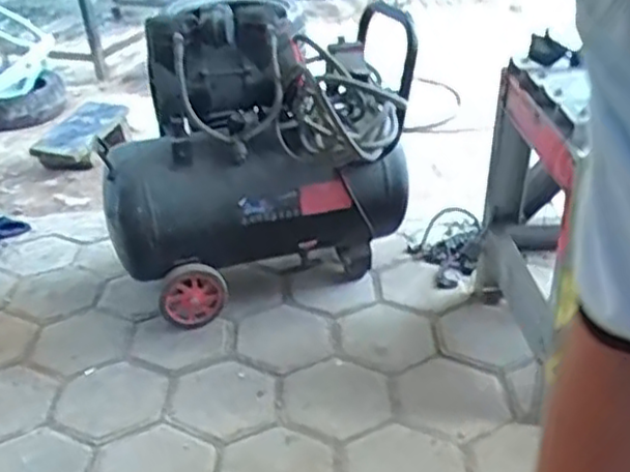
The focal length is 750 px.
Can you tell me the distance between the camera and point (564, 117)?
1.148 m

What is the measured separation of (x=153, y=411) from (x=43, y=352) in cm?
33.0

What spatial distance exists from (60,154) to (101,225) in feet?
1.890

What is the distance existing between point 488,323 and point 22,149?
188.0cm

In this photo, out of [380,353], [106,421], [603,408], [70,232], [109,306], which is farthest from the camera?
[70,232]

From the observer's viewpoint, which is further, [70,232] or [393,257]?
[70,232]

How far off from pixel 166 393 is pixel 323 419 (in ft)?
0.959

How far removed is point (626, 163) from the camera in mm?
326

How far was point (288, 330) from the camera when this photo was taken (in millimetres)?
1518

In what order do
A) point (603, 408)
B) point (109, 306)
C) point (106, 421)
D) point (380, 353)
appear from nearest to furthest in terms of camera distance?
point (603, 408) < point (106, 421) < point (380, 353) < point (109, 306)

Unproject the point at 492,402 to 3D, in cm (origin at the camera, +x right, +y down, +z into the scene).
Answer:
(31.7, 29.7, 133.2)

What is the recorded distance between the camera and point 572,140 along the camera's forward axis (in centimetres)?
109.6

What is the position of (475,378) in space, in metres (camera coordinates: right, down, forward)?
(0.295, 0.263, 1.378)

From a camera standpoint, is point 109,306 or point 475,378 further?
point 109,306

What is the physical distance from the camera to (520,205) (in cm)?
151.0

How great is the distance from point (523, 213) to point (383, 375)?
440 millimetres

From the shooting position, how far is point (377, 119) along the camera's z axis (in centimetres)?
147.6

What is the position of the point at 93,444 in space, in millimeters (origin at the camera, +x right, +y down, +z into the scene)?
(-375, 353, 1247)

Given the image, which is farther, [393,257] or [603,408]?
[393,257]

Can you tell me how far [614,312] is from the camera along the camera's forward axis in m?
0.369

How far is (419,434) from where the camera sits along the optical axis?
125.8cm

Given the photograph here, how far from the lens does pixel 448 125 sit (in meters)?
2.737

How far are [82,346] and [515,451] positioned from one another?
2.809ft
